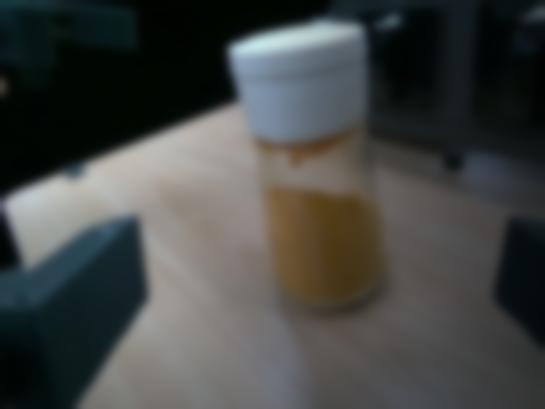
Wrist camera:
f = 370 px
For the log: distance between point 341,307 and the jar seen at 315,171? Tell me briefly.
Straight-line distance, point 341,307 to the jar seen at 315,171: 0.08 m.

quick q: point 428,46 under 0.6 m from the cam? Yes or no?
Yes.

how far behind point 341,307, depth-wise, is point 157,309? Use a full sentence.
Behind point 341,307, at a greater camera distance, sits point 157,309, by 0.03 m.

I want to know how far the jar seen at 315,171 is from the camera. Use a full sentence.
From the lens, the jar seen at 315,171 is about 0.15 m away.

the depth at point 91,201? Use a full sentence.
From the lens, point 91,201 is about 0.38 m away.

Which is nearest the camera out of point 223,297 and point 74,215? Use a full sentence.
Of point 74,215 and point 223,297, the one nearer the lens is point 223,297.

